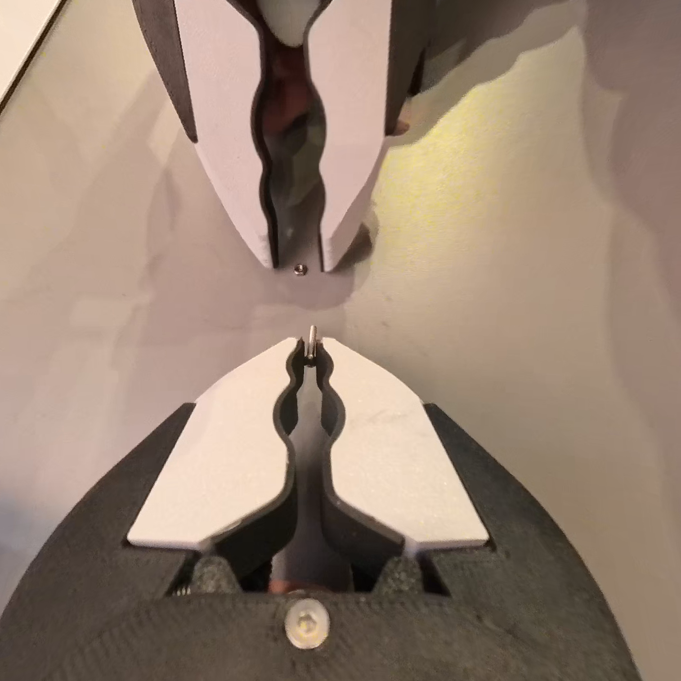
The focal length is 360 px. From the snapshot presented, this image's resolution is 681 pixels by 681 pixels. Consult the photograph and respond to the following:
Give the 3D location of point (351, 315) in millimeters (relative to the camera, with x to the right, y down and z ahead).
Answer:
(4, -11, 169)

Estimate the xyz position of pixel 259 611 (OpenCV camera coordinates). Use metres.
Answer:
(-0.011, 0.038, 0.046)

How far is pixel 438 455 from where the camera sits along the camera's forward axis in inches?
3.13

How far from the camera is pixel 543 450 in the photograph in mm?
152

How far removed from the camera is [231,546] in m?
0.060

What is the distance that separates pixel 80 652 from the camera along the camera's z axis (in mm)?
40

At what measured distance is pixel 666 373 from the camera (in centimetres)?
16.5

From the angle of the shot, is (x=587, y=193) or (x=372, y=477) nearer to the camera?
(x=372, y=477)

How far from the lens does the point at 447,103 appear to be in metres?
0.215

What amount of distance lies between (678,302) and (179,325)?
225 mm

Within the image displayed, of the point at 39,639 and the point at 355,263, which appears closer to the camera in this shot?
the point at 39,639

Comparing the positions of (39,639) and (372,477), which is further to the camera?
(372,477)

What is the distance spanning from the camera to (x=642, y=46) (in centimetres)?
23.3

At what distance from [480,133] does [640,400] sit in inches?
5.94

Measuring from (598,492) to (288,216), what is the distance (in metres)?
0.181

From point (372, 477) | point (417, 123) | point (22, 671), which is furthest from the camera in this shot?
point (417, 123)

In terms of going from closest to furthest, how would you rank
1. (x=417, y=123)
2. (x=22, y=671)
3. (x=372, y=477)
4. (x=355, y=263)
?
(x=22, y=671) < (x=372, y=477) < (x=355, y=263) < (x=417, y=123)

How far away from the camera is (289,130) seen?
0.206 m

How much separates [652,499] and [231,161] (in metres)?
0.208

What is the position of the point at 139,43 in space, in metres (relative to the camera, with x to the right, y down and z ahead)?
(-0.123, -0.178, 0.226)

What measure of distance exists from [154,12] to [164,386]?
131 mm

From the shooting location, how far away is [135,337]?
161 mm

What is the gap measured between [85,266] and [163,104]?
0.107m
